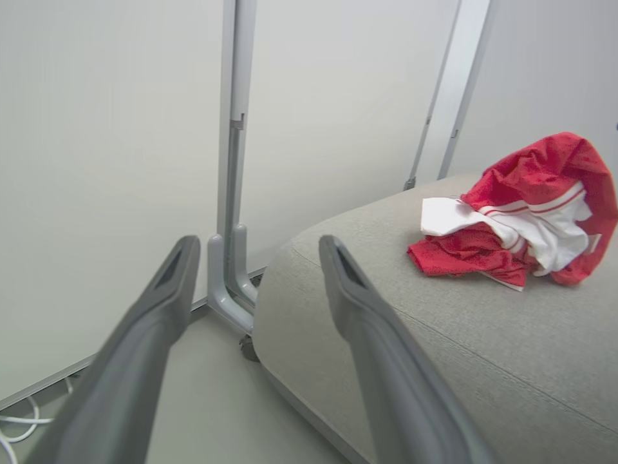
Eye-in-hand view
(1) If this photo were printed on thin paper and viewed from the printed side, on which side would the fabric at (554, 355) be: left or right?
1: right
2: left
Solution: 1
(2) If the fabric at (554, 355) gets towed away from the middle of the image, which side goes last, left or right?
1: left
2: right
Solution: 1
